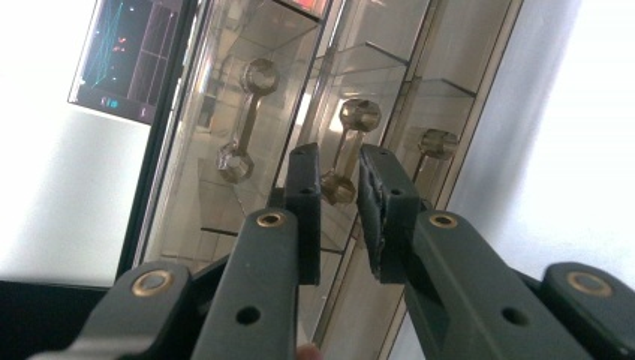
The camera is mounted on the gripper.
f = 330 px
Say the depth of the surface at column 554, row 102. (Unit: centimeters) Approximately 10.4 cm.
Distance from camera to the surface at column 358, row 303 minus distance to the surface at column 295, row 201: what is it in centimeters? Approximately 4.0 cm.
Tell me: the surface at column 113, row 119 or the surface at column 532, row 20, which is nearer the camera? The surface at column 532, row 20.
What's the camera's distance to the surface at column 137, row 132 in centimeters? Approximately 129.8 cm.
Need depth of the surface at column 490, row 74 from the camera. (Unit: centimeters) Approximately 12.0 cm.
